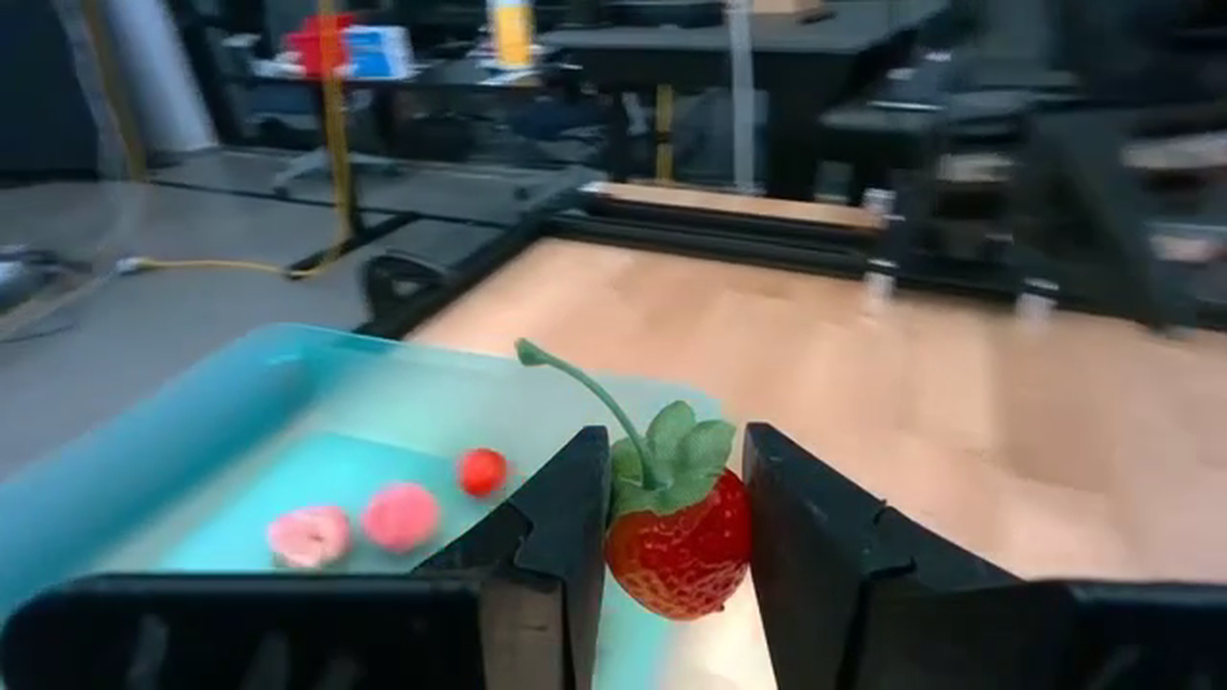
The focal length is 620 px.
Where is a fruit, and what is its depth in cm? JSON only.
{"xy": [484, 462], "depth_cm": 31.5}
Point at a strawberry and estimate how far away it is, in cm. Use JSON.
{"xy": [679, 506], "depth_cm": 9.2}
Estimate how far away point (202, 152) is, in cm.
425.7
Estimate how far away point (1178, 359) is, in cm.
39.1
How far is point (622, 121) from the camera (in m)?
2.160
